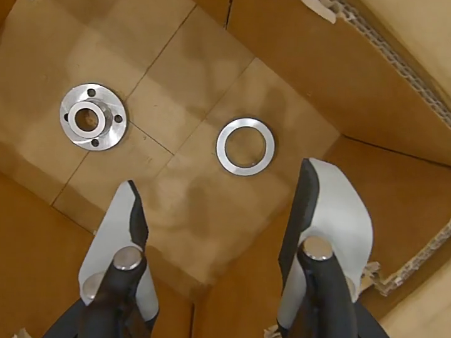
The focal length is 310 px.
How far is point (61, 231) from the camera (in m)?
0.27
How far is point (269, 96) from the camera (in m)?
0.26
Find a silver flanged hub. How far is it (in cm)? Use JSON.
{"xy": [93, 117], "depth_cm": 26.8}
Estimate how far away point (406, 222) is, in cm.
15.4
